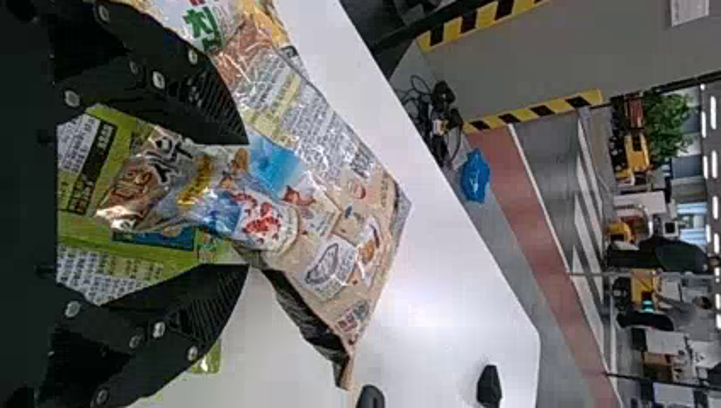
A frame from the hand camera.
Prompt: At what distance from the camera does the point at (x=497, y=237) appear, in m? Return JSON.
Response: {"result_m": 2.79}

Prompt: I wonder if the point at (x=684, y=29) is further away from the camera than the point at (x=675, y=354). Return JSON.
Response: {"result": false}

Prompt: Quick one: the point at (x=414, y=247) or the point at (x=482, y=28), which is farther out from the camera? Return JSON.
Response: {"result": "point at (x=482, y=28)"}

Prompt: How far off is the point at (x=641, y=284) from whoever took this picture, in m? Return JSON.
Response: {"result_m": 7.30}

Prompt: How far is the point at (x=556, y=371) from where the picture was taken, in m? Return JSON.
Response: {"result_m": 3.89}

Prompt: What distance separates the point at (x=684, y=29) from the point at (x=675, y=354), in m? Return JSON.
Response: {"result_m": 10.43}

